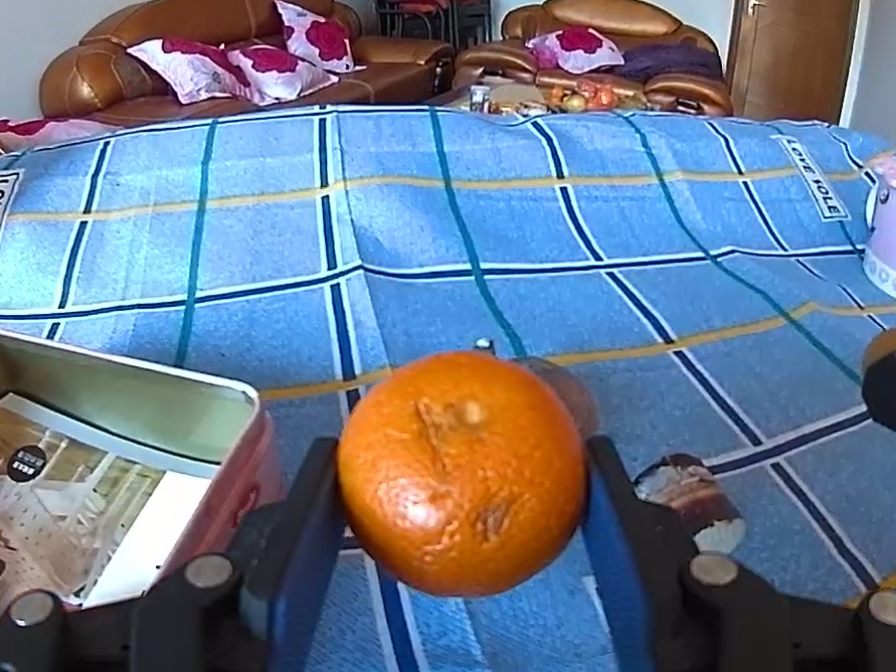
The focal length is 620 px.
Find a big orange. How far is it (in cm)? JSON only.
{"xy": [459, 455], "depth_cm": 9.7}
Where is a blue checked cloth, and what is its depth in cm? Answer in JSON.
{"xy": [303, 250], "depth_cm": 33.0}
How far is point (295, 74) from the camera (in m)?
2.363
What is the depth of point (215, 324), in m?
0.283
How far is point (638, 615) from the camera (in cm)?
7.3
